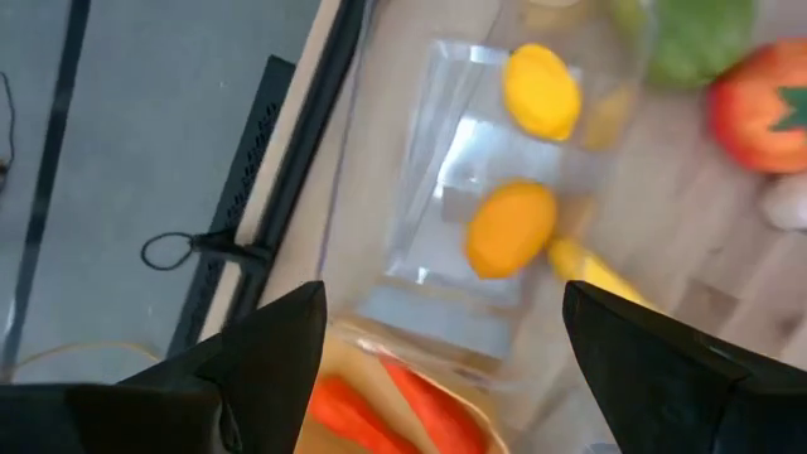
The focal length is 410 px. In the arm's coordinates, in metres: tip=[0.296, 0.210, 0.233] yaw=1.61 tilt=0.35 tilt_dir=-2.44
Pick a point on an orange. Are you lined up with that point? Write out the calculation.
Orange: at (511, 227)
Where the gripper would land: (480, 240)
Gap right in the picture ≈ 0.021 m
Gap up in the picture ≈ 0.009 m
Picture right, in the arm's axes = (cos(yaw), sin(yaw)) = (cos(1.61), sin(1.61)) = (-0.039, 0.999)
Picture up, in the arm's axes = (-sin(yaw), cos(yaw)) = (-0.999, -0.039)
Move = gap right · picture right + gap up · picture up = 0.021 · (-0.039, 0.999) + 0.009 · (-0.999, -0.039) = (-0.010, 0.021) m
Goal = tip + move = (0.296, 0.210) + (-0.010, 0.021) = (0.286, 0.231) m
Distance to move = √((-0.010)² + 0.021²) = 0.023 m
Lined up (within 0.02 m)? 0.023 ≥ 0.02, so no
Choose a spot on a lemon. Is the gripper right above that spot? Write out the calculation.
Lemon: at (542, 91)
Where the gripper would land: (480, 240)
Gap right in the picture ≈ 0.041 m
Gap up in the picture ≈ 0.101 m
Picture right, in the arm's axes = (cos(yaw), sin(yaw)) = (cos(1.61), sin(1.61)) = (-0.039, 0.999)
Picture up, in the arm's axes = (-sin(yaw), cos(yaw)) = (-0.999, -0.039)
Move = gap right · picture right + gap up · picture up = 0.041 · (-0.039, 0.999) + 0.101 · (-0.999, -0.039) = (-0.102, 0.037) m
Goal = tip + move = (0.296, 0.210) + (-0.102, 0.037) = (0.194, 0.247) m
Distance to move = √((-0.102)² + 0.037²) = 0.109 m
Lined up (within 0.02 m)? 0.109 ≥ 0.02, so no
